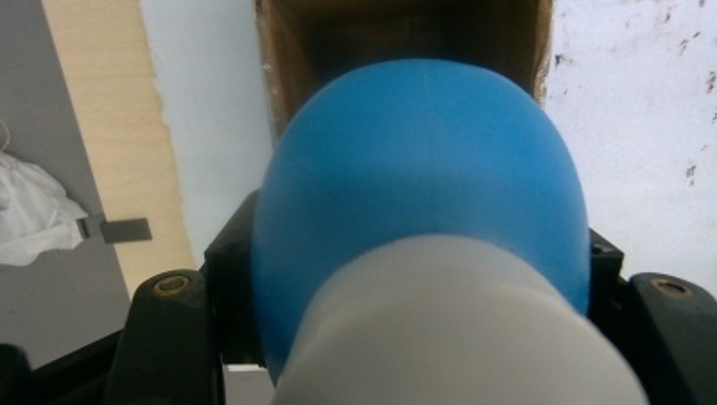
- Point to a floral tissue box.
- No floral tissue box visible
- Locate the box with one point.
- column 407, row 24
